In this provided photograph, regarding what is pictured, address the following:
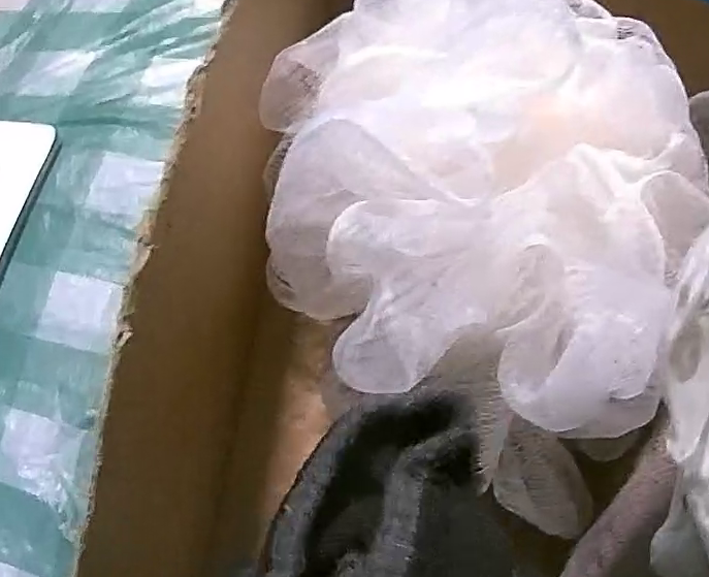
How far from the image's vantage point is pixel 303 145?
0.426 ft

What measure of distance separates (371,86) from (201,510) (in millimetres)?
132

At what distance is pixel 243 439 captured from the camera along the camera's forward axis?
221 mm

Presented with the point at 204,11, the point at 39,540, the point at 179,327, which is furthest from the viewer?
the point at 204,11

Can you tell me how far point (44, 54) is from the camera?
0.30 metres

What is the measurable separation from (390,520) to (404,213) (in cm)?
6.0

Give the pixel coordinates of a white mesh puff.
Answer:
[482,173]

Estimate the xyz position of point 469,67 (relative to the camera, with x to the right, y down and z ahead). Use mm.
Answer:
(25, -51, 137)

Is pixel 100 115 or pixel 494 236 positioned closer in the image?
pixel 494 236

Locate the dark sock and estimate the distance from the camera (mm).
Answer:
(379, 576), 83 mm

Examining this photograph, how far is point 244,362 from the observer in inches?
8.79

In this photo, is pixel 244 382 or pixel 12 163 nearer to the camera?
pixel 244 382

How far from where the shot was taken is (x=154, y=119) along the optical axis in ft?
0.91

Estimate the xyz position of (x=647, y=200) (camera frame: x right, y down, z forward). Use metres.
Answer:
(0.069, -0.023, 0.140)

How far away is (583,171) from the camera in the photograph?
0.14 metres

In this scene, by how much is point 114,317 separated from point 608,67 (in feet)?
0.64

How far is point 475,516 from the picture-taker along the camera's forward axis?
0.325 feet

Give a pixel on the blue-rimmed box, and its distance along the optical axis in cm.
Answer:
[172,297], 14.3 cm

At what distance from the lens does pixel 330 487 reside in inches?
3.87
